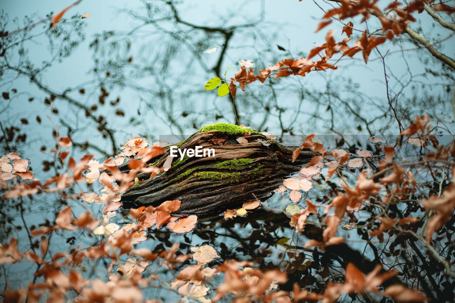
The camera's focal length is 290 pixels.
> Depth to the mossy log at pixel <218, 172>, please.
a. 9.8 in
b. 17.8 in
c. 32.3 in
c.
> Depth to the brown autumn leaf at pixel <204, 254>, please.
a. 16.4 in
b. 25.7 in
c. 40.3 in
b.
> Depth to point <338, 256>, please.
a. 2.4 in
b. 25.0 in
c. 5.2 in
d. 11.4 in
b.
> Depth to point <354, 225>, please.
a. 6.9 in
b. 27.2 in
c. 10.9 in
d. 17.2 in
b.
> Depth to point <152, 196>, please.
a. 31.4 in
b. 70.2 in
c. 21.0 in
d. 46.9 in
a.
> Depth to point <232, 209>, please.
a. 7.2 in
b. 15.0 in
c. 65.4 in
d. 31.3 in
d.
